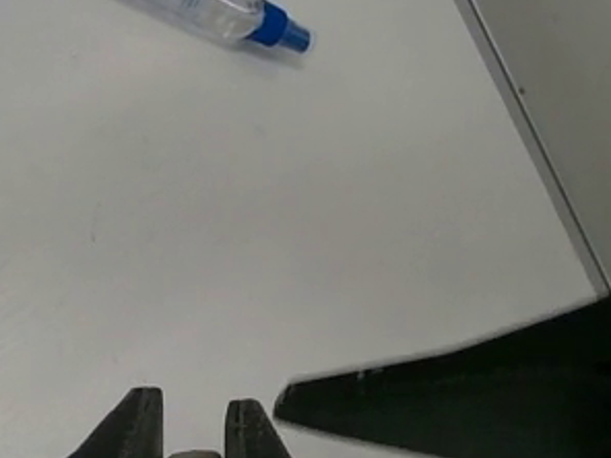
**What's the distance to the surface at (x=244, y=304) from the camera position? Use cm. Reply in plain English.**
The surface at (x=244, y=304) appears at a camera distance of 41.2 cm.

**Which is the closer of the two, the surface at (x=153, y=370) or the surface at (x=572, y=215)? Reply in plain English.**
Comparing how far the surface at (x=153, y=370) and the surface at (x=572, y=215) are from the camera, the nearer is the surface at (x=153, y=370).

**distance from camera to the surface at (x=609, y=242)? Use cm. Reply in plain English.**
From the lens, the surface at (x=609, y=242) is about 77.7 cm away.

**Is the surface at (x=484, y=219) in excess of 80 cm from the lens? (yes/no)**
no

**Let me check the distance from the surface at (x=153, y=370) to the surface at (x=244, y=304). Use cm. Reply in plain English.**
The vector from the surface at (x=153, y=370) to the surface at (x=244, y=304) has a length of 6.7 cm.

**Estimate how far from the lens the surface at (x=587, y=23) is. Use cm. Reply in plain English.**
The distance from the camera to the surface at (x=587, y=23) is 71.8 cm.

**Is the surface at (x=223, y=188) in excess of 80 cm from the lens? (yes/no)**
no

